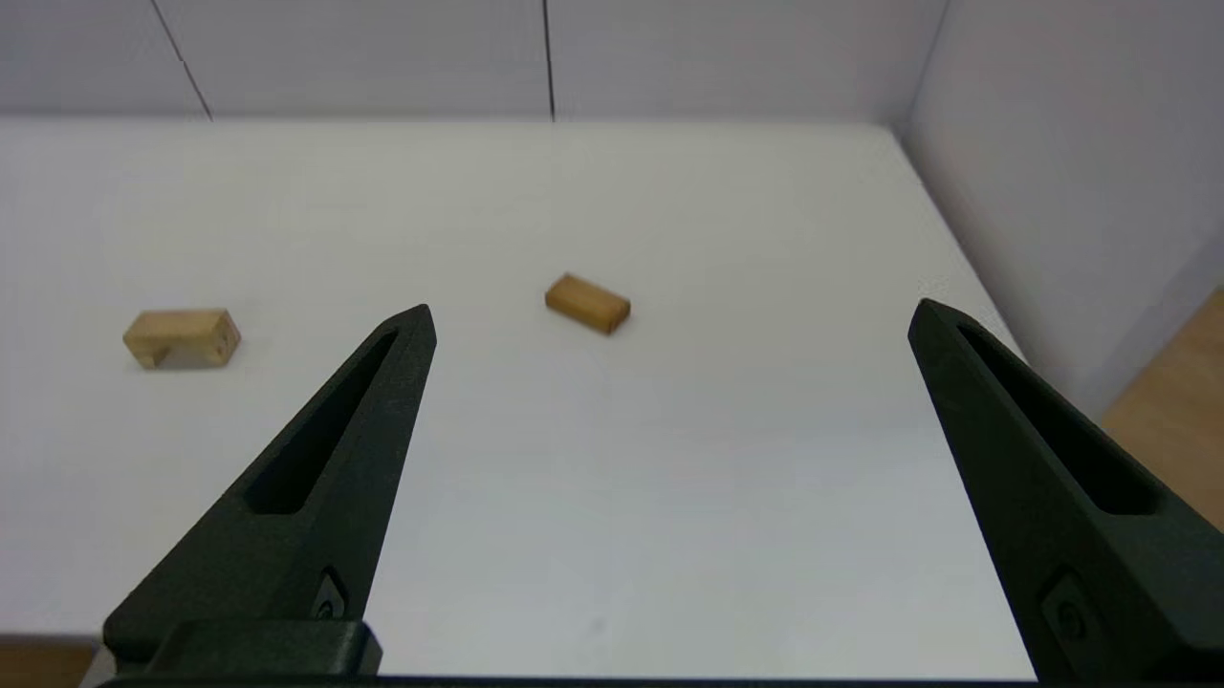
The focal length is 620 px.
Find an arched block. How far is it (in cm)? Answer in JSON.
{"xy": [181, 336], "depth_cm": 41.0}
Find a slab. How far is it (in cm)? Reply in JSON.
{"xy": [587, 304], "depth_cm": 44.4}
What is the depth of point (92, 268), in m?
0.51
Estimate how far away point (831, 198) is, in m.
0.57
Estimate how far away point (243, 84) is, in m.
0.68
